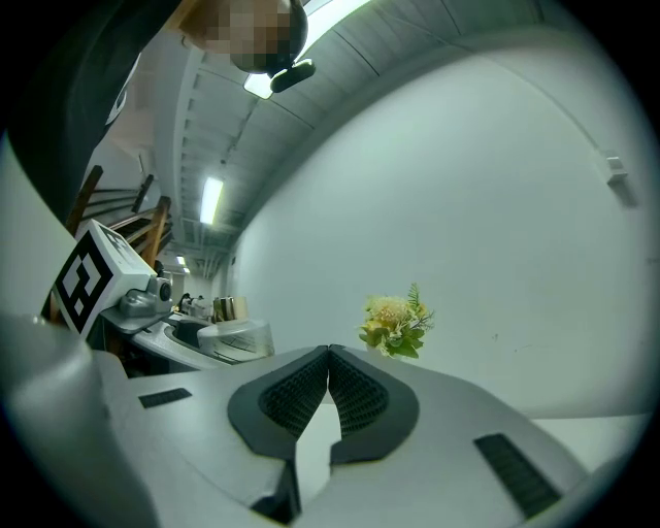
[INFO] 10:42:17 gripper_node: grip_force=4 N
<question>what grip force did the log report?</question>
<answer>The log reported a grip force of 4 N.</answer>
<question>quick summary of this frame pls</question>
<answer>A fisheye view over a grey gripper with dark fingers, with flowers by a pale wall, a cluttered work area on the left and a person leaning in at the top left.</answer>
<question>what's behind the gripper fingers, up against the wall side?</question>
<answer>A bunch of yellow and white flowers with green leaves is behind the gripper fingers.</answer>
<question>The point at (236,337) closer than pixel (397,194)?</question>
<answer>Yes.</answer>
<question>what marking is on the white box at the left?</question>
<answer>A black and white square fiducial-style pattern</answer>
